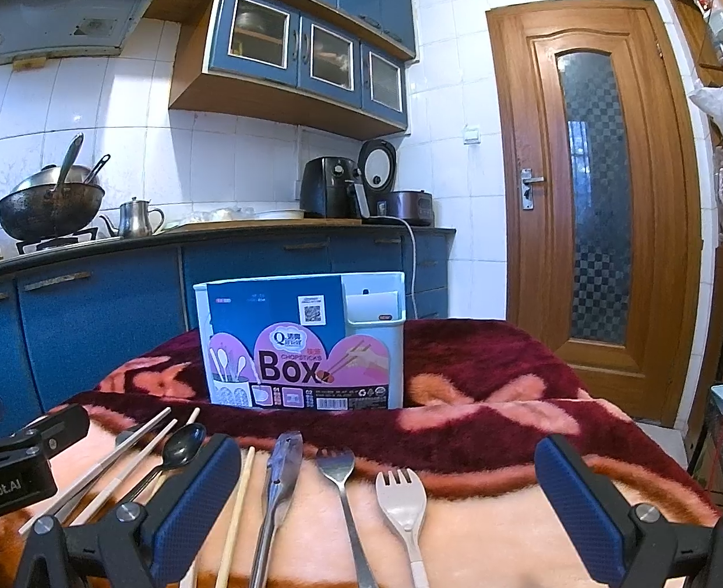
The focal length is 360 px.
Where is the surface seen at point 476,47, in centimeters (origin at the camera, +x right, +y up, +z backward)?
(52.9, 123.2, -138.6)

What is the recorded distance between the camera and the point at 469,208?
5.146 ft

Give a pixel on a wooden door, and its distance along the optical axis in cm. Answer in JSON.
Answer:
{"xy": [595, 192], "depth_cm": 118.3}

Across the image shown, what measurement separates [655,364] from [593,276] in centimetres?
46.8

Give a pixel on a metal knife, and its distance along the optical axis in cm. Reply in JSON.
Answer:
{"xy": [274, 489], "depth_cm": 17.7}

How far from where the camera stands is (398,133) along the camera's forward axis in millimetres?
1733

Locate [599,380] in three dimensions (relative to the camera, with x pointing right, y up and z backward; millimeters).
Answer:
(1015, -344, -1247)

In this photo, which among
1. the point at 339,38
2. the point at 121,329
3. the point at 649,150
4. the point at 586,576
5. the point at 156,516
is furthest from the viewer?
the point at 339,38

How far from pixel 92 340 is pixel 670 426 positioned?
197.5cm

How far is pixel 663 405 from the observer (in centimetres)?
105.1

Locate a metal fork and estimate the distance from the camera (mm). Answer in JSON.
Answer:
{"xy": [347, 506], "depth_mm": 164}

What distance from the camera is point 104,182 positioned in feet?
3.050

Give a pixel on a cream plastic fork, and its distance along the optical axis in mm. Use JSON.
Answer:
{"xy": [405, 506], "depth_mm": 157}

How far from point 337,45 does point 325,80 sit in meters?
0.223

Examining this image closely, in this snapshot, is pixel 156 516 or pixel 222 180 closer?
pixel 156 516

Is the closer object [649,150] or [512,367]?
[512,367]

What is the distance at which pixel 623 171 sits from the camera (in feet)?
3.576

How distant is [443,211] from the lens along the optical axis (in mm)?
1655

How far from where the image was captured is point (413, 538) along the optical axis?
13.7cm

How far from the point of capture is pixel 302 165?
158.3 centimetres

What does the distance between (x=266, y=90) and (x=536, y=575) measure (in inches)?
54.16
